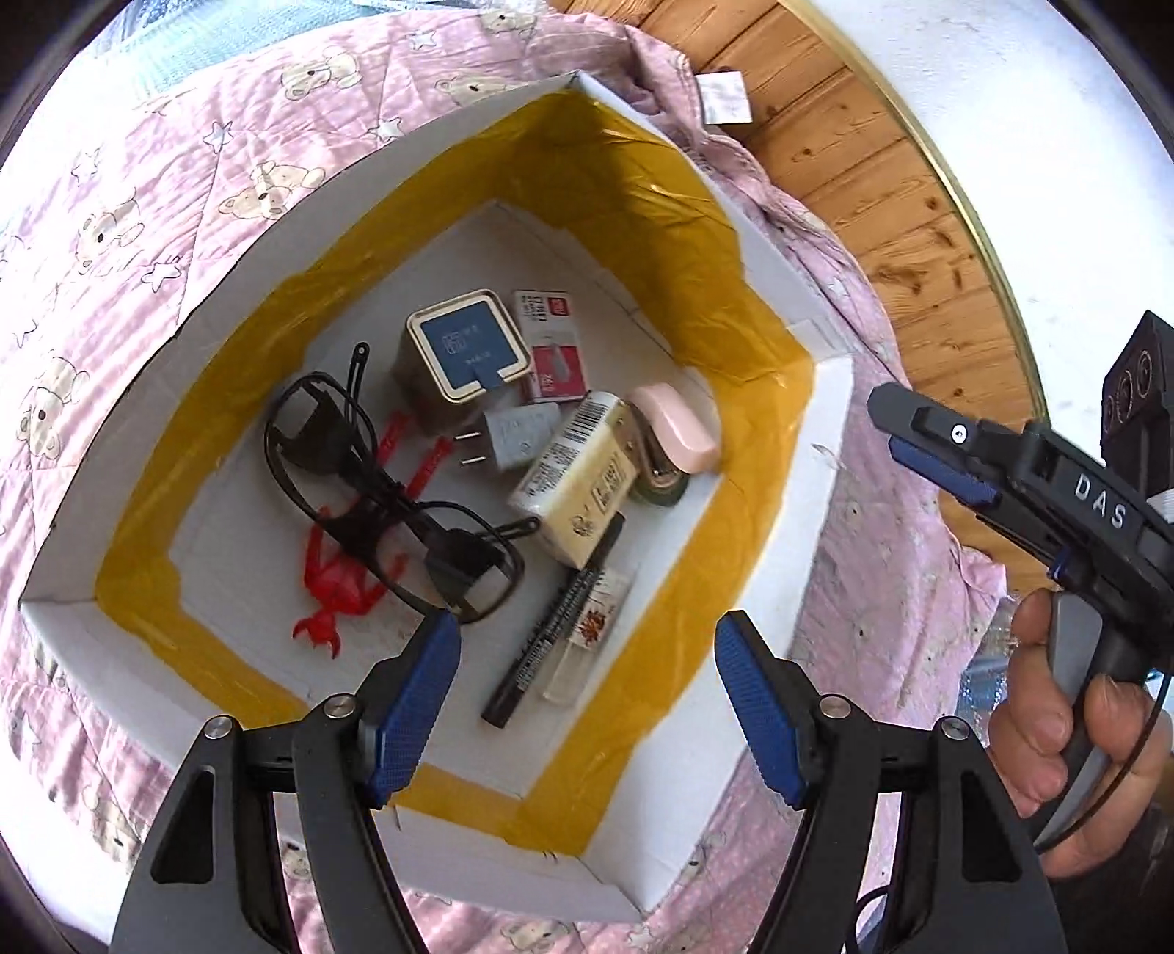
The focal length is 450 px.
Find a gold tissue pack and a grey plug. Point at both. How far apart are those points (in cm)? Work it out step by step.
Gold tissue pack: pixel (579, 481), depth ≈ 20.8 cm
Grey plug: pixel (513, 436), depth ≈ 22.1 cm
Gap across the image ≈ 4.0 cm
Depth gap = 22.1 - 20.8 = 1.3 cm
Total distance = √(gap across the image² + depth gap²) = √(4.0² + 1.3²) = 4.2 cm
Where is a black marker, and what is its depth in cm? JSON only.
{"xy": [551, 638], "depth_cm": 22.6}
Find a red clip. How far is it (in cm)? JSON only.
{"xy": [340, 595], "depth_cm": 17.6}
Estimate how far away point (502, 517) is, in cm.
23.2
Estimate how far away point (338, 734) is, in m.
0.064
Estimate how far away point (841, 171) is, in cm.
32.2
